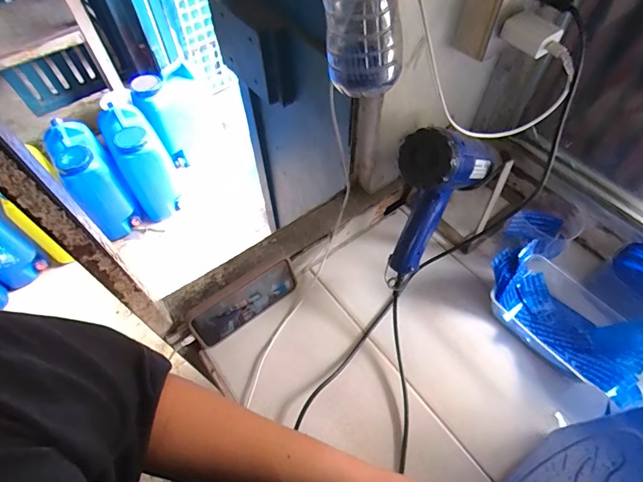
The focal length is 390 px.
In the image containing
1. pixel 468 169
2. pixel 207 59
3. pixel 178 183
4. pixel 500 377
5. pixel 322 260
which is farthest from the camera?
pixel 207 59

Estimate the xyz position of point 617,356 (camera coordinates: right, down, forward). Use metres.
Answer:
(0.385, 0.151, 0.505)

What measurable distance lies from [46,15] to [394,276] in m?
1.568

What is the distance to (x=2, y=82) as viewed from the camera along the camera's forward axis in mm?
1715

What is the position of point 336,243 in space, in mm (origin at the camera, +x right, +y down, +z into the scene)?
(24, 4, 649)

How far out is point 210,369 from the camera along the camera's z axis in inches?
21.71

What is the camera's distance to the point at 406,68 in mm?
474

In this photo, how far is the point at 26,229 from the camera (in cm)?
138.7

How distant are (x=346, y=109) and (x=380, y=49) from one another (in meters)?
0.149

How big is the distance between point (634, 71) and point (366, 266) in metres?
0.503

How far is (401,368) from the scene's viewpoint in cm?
53.9

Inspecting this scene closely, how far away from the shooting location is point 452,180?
45.7 cm

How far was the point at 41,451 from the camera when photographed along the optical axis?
17.8 centimetres

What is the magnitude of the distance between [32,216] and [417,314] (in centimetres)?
47.1

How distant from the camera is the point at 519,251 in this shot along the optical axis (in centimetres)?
54.3

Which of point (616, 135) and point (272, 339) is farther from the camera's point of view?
point (616, 135)

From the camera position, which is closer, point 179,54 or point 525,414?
point 525,414

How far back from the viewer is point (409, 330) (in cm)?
55.9

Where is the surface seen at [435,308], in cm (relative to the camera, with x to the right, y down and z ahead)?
(17.0, 10.1, 57.9)

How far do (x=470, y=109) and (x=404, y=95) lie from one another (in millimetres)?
219

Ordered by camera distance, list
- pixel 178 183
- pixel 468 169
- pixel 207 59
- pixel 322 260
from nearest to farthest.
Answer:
1. pixel 468 169
2. pixel 322 260
3. pixel 178 183
4. pixel 207 59

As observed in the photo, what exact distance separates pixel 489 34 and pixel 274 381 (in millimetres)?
516

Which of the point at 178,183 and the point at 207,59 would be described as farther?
the point at 207,59
